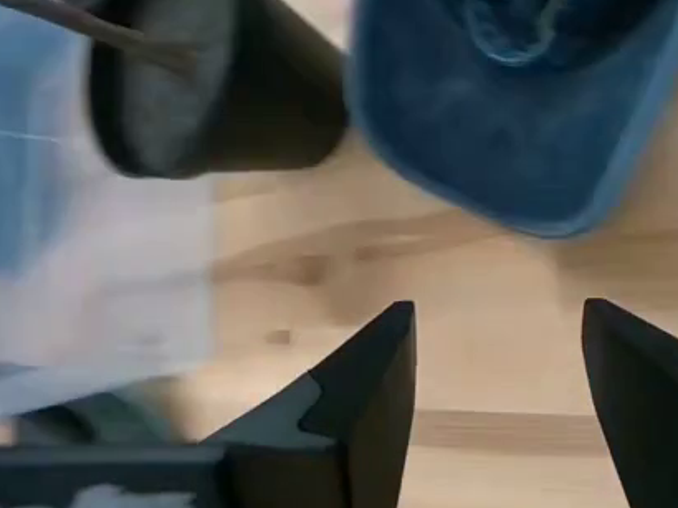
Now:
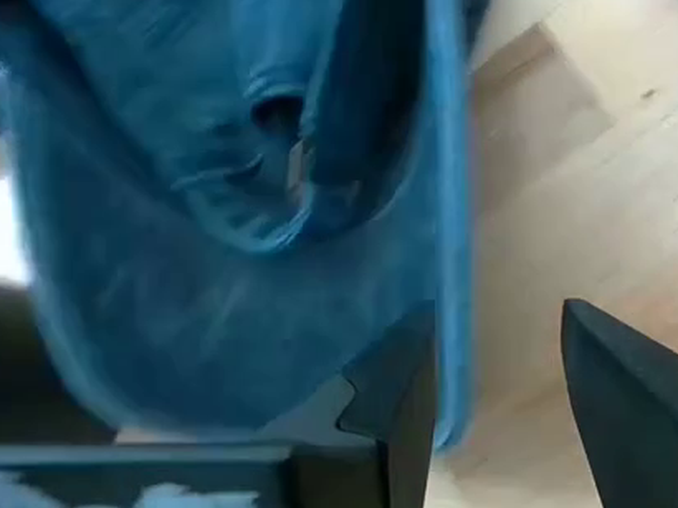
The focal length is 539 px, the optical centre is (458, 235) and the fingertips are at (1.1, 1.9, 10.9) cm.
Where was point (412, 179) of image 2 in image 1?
[630, 53]
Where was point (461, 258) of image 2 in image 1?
[647, 119]
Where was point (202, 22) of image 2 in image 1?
out of view
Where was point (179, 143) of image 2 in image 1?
out of view
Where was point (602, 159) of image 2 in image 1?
out of view
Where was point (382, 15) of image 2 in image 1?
out of view
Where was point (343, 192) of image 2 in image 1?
[570, 43]
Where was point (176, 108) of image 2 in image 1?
out of view
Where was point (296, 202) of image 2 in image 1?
[538, 37]
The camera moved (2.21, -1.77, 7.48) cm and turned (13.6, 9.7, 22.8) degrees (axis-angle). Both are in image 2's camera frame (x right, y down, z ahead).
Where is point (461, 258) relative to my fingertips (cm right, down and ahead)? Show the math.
Same point in image 1: (647, 119)
Lens distortion: small
Without the rotation = (647, 119) rotated by (-13.6, -9.7, -22.8) degrees = (516, 205)
Shift in x = 516 − 461 = 55 px
Pixels from centre = 516 − 458 = 58 px
Depth = (focal length × move right − pixels from centre × move ahead) ÷ shift = (539 × 2.21 − 58 × 7.48) ÷ 55 = (1191.19 − 433.84) ÷ 55 = 757.35 ÷ 55 = 13.8 cm
Right of the camera = (x − centre x) × depth ÷ focal length = (461 − 458) × 13.8 ÷ 539 = 0.1 cm
Down from the camera = (y − centre y) × depth ÷ focal length = (258 − 235) × 13.8 ÷ 539 = 0.6 cm
Offset = (right, down, depth) − fingertips = (0.1, 0.6, 13.8) − (1.1, 1.9, 10.9) = (-1.0, -1.3, 2.9) cm
Is that point where the fingertips would close? no
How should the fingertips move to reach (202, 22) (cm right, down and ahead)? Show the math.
Same point in image 1: out of view, so can't triangulate
Depth by eye ≈ 21.1 cm
Right of the camera = (x − centre x) × depth ÷ focal length = (202 − 458) × 21.1 ÷ 539 = -10.0 cm
Down from the camera = (y − centre y) × depth ÷ focal length = (22 − 235) × 21.1 ÷ 539 = -8.3 cm
Offset = (right, down, depth) − fingertips = (-10.0, -8.3, 21.1) − (1.1, 1.9, 10.9) = (-11.1, -10.2, 10.2) cm
Is that point where the fingertips would close? no
